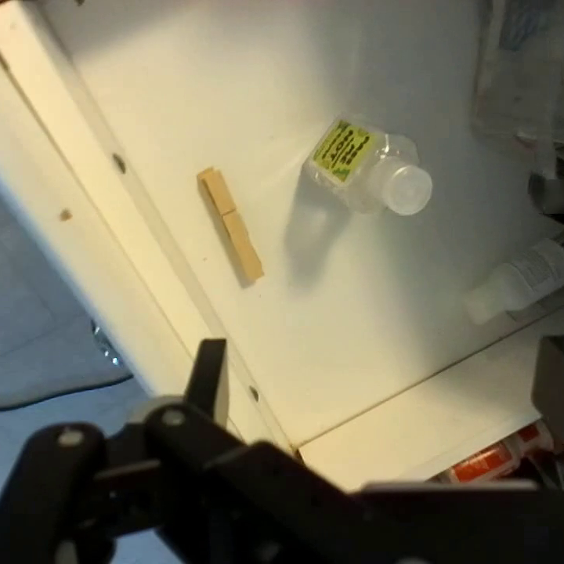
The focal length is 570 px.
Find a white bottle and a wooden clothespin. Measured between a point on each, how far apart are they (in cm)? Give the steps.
White bottle: pixel (544, 269), depth: about 40.1 cm
Wooden clothespin: pixel (230, 224), depth: about 34.2 cm
Difference in the image plane: about 21.5 cm
Depth difference = 40.1 - 34.2 = 5.9 cm
Total distance = sqrt(difference in the image plane^2 + depth difference^2) = sqrt(21.5^2 + 5.9^2) = 22.3 cm
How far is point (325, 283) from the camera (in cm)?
38.6
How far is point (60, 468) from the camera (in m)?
0.099
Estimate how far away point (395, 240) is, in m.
0.388
